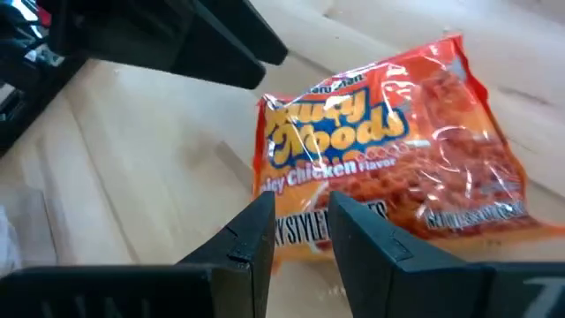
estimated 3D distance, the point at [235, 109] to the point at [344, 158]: 0.129 m.
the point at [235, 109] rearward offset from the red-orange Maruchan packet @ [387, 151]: 0.107 m.
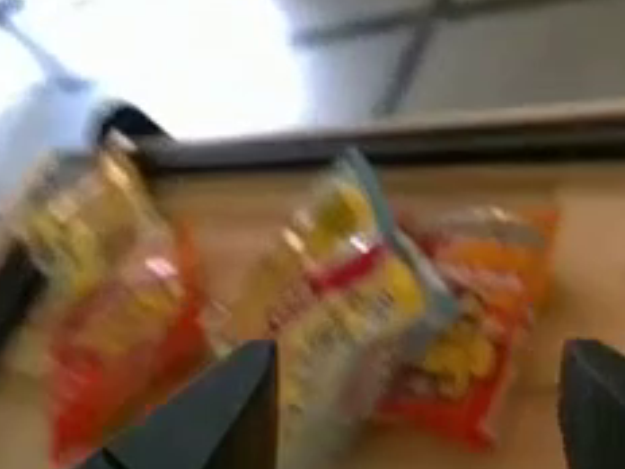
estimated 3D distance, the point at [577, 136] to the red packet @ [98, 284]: 0.342 m.
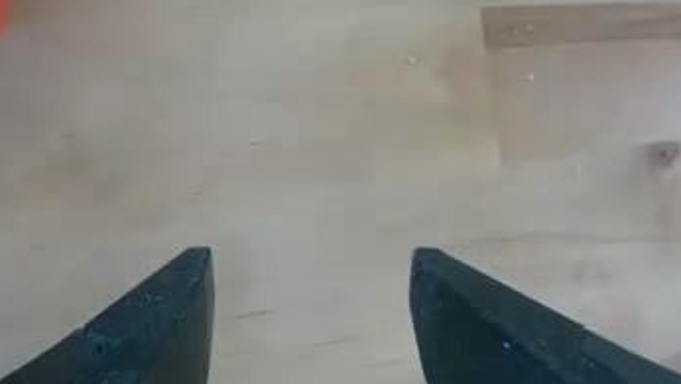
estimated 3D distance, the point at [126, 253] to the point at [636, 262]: 0.153 m.
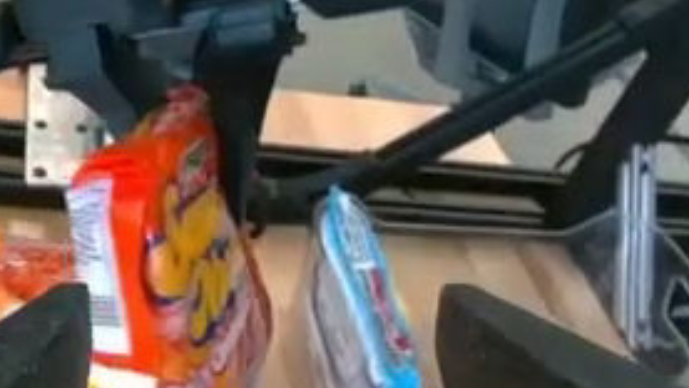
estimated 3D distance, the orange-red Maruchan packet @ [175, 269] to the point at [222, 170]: 0.082 m.
